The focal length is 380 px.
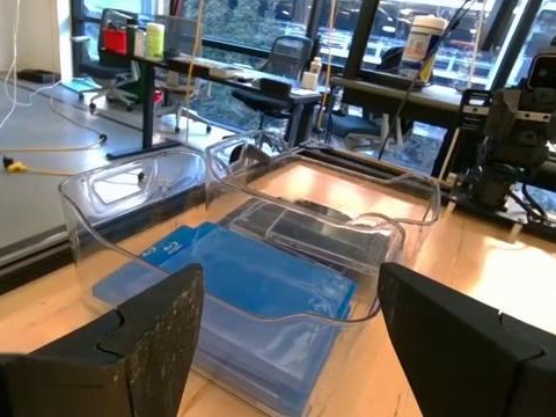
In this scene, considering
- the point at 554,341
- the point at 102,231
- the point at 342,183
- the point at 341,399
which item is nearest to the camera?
the point at 554,341

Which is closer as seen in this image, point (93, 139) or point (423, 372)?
point (423, 372)

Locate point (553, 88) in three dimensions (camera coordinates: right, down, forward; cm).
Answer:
(35.5, -15.6, 51.3)

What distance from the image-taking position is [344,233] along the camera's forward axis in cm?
36.5

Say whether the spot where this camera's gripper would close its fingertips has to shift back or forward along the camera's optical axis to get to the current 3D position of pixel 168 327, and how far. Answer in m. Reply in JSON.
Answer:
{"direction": "back", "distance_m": 0.037}

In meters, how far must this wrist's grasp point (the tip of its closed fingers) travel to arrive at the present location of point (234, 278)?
0.226

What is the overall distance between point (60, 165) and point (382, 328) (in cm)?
273.6

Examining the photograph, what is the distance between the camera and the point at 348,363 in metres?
0.323

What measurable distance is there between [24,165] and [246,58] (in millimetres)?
2159

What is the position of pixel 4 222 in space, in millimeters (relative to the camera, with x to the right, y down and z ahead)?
(-1461, 76, 1875)

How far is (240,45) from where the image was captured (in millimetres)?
3559

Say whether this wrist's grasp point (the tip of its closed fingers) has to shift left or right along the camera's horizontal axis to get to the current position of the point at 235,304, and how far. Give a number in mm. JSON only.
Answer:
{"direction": "left", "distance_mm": 36}

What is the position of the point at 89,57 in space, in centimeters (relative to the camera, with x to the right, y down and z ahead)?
(-206.4, -165.8, 394.9)

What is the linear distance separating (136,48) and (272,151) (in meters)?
2.108

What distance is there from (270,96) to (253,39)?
1761 mm

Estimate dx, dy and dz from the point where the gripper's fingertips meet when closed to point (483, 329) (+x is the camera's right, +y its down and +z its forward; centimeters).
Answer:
(3.4, 0.1, -4.2)

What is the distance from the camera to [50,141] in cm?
284.2

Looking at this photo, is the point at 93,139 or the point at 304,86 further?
the point at 93,139

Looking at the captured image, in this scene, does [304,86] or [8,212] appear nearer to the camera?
[8,212]

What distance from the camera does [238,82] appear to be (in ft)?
7.095

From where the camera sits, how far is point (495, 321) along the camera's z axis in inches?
2.81

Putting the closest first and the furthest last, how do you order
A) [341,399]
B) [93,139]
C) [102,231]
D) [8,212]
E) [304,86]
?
[341,399] < [102,231] < [8,212] < [304,86] < [93,139]

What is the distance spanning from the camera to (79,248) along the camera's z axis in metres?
0.289

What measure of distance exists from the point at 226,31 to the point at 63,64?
74.48 inches

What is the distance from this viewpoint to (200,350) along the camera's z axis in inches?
10.54

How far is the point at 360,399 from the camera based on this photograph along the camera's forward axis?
29.2cm

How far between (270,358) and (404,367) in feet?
0.568
